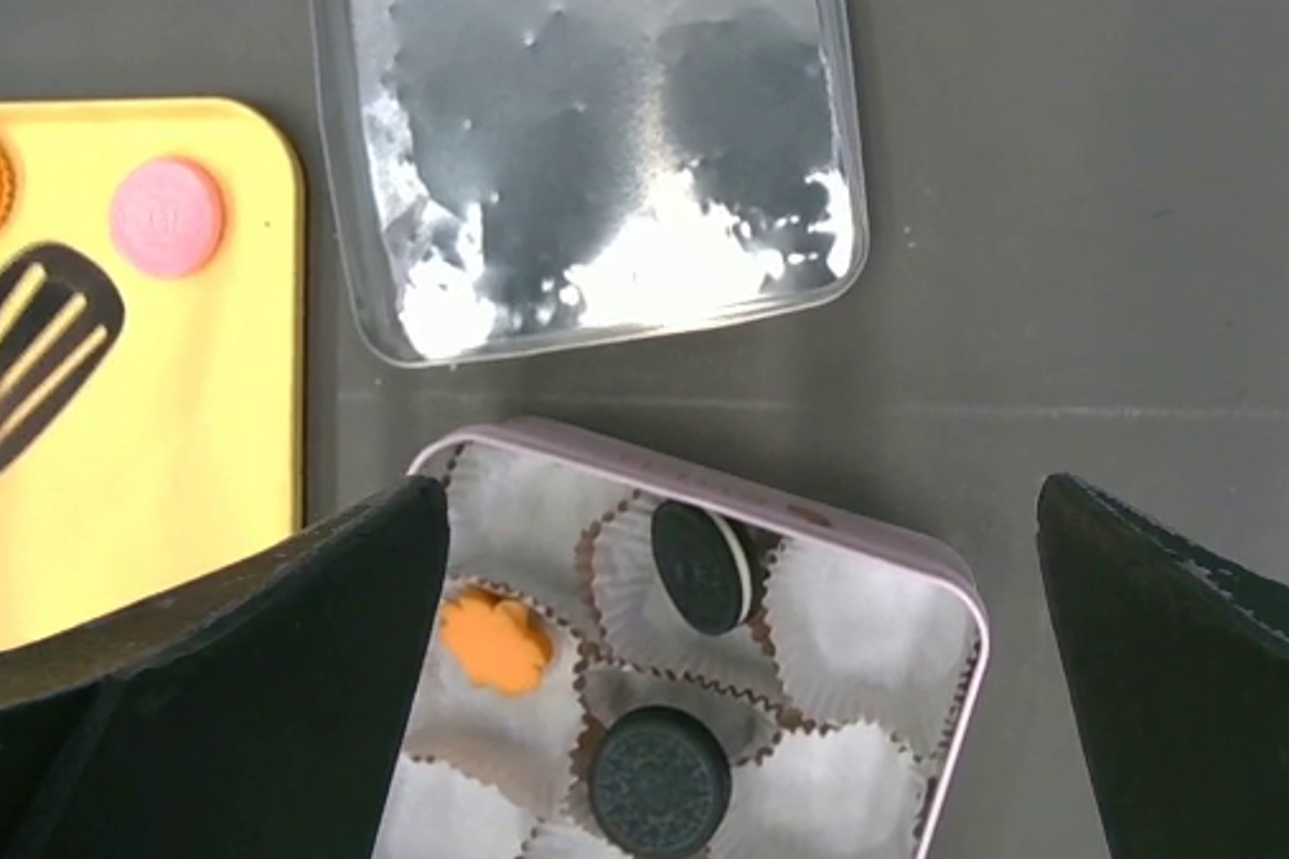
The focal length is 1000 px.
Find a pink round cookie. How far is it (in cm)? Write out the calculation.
Pixel: (169, 202)
Opposite edges: (166, 158), (166, 278)
Apparent size = 278 - 158 = 120 px
Real size ≈ 4.4 cm
Depth = focal length × real size / apparent size = 1000 × 4.4 / 120 = 36.7 cm
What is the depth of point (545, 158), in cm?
35.5
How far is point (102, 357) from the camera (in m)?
0.376
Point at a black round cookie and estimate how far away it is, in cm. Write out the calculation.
Pixel: (659, 773)
Opposite edges: (627, 850), (693, 718)
Apparent size = √((693 - 627)² + (850 - 718)²) = 148 px
Real size ≈ 4.7 cm
Depth = focal length × real size / apparent size = 1000 × 4.7 / 148 = 31.8 cm
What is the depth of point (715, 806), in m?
0.302
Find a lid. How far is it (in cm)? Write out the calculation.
Pixel: (588, 92)
Opposite edges: (322, 112), (846, 25)
Apparent size = √((846 - 322)² + (112 - 25)²) = 531 px
Real size ≈ 19.2 cm
Depth = focal length × real size / apparent size = 1000 × 19.2 / 531 = 36.2 cm
